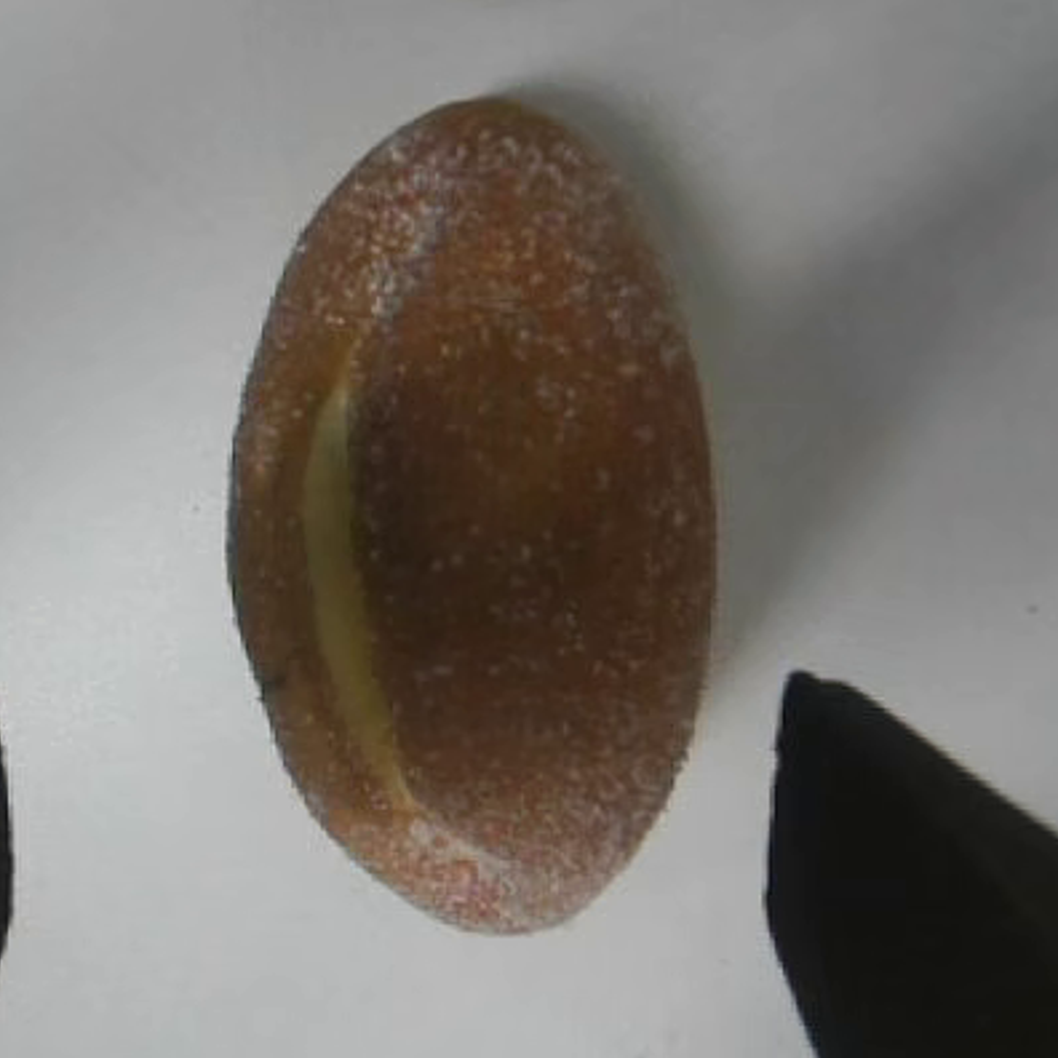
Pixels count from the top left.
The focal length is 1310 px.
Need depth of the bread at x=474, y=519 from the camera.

15.3 cm

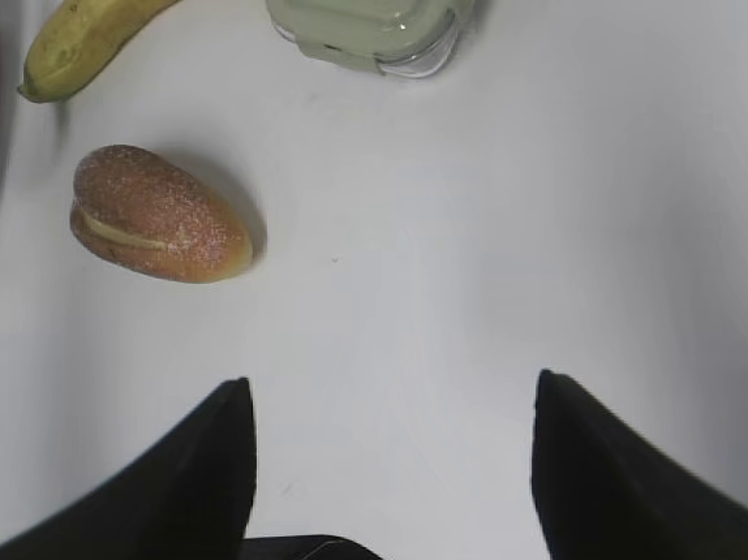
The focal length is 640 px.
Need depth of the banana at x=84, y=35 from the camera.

39.6 cm

